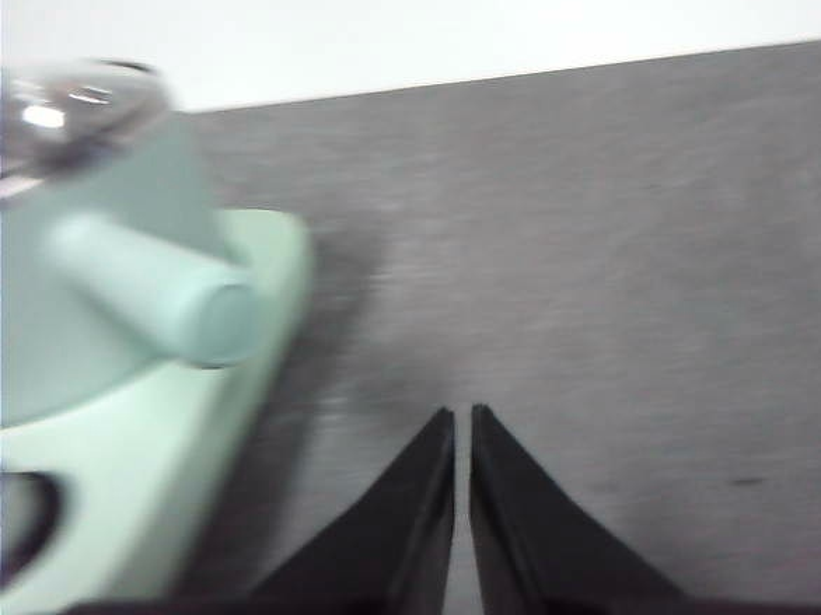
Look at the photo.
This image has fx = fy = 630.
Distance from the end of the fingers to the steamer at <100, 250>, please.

15.3 cm

